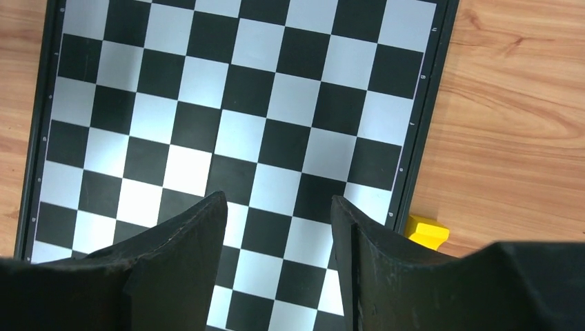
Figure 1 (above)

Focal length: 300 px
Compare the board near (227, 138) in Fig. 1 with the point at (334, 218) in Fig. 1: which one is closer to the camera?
the point at (334, 218) in Fig. 1

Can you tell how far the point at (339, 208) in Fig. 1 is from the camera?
12.1 cm

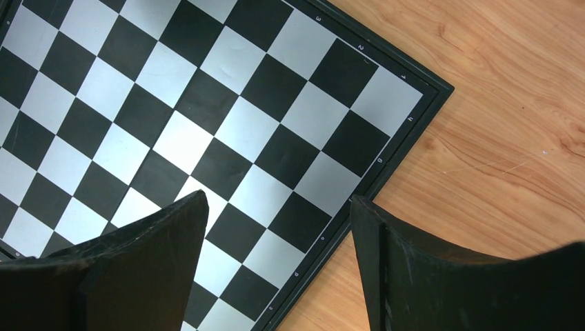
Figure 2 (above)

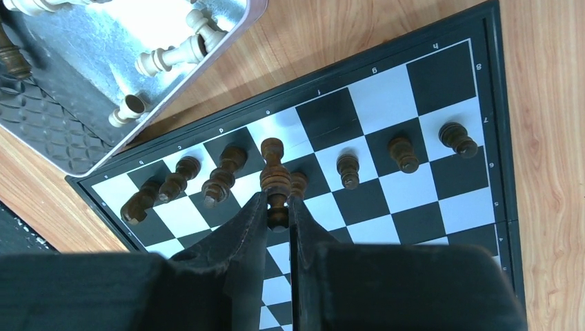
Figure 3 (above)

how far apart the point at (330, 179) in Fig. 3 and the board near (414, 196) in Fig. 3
6.4 cm

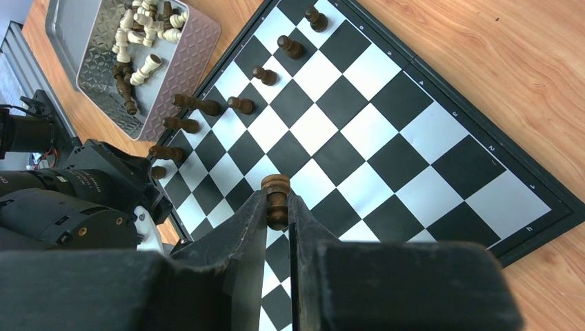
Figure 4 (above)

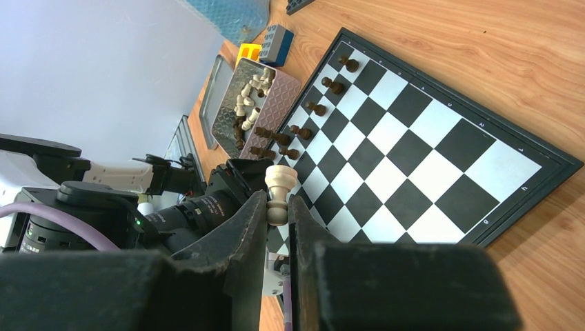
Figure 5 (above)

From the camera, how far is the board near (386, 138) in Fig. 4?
24.6 cm

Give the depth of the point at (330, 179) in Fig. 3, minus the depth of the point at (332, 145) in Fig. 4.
-5.2 cm

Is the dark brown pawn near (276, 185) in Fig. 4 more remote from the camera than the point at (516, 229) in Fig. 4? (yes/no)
no

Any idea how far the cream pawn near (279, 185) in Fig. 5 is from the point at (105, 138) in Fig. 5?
96.4 cm

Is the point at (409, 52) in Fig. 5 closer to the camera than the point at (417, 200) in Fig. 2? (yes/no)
no

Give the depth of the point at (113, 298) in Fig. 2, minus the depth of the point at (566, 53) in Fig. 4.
-13.9 cm

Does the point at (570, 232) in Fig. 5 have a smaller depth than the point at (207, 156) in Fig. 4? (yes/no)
yes

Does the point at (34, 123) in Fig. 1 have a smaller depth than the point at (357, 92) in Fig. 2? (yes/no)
no

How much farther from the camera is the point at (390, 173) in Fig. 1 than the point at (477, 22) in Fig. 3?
6.7 cm

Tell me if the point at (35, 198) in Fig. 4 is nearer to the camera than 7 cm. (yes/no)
no

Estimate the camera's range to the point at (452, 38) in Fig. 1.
23.6 cm

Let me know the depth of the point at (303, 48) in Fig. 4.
28.3 cm

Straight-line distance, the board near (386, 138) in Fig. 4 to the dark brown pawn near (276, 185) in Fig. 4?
13.3 cm

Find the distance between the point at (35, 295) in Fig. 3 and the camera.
3.1 cm

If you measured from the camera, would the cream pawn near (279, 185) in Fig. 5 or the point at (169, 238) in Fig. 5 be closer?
the cream pawn near (279, 185) in Fig. 5

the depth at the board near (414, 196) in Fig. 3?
21.8 cm

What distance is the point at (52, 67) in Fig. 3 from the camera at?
20.9 cm

